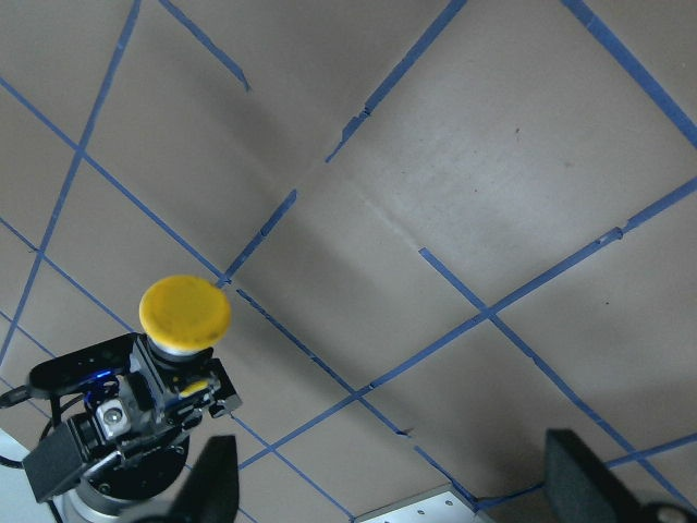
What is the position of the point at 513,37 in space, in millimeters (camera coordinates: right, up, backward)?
(126, 175, -400)

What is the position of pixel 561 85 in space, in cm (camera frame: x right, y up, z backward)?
(16.7, 13.9, -40.6)

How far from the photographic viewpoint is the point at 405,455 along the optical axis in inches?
28.46

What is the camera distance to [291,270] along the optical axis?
61.1cm

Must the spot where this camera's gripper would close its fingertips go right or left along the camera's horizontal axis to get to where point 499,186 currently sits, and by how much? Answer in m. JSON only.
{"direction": "right", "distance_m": 0.123}

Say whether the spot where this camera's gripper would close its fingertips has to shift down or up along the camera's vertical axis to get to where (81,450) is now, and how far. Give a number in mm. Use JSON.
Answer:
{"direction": "down", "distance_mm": 55}

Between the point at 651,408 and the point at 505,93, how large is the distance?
372 mm

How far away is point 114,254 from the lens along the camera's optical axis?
0.71 m

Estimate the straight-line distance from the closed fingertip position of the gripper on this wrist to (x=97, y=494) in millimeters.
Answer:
278

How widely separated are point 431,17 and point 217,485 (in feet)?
1.30

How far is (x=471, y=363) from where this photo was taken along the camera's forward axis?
590mm

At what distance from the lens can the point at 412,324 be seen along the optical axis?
590 mm

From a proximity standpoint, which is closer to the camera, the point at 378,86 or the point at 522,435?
the point at 378,86

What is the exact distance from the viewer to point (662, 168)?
0.41 metres

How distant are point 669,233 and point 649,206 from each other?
0.03m

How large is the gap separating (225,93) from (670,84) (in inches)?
15.63

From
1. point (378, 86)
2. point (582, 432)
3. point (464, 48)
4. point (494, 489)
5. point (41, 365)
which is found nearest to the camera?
point (41, 365)

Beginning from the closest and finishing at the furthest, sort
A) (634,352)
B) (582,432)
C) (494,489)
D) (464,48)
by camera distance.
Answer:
(464,48) → (634,352) → (582,432) → (494,489)

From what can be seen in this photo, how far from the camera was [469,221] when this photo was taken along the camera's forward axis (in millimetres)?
496

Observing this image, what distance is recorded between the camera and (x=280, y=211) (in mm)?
571

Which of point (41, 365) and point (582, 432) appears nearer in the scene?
point (41, 365)

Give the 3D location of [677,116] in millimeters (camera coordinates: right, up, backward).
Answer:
(250, 110, -388)

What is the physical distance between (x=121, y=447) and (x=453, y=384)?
40.6cm

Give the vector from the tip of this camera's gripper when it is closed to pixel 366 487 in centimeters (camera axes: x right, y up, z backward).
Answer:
(0.7, -30.4, -64.0)

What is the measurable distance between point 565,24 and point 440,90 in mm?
108

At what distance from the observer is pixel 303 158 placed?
1.718ft
